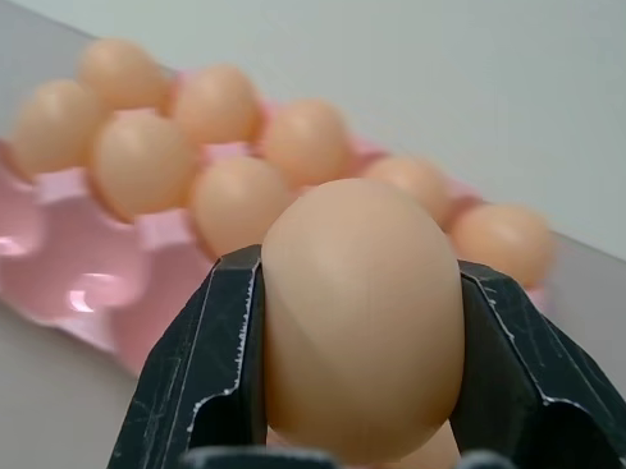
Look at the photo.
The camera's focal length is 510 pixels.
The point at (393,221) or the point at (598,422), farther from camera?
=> point at (393,221)
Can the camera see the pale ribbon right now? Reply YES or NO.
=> NO
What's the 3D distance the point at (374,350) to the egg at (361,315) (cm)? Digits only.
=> 0.5
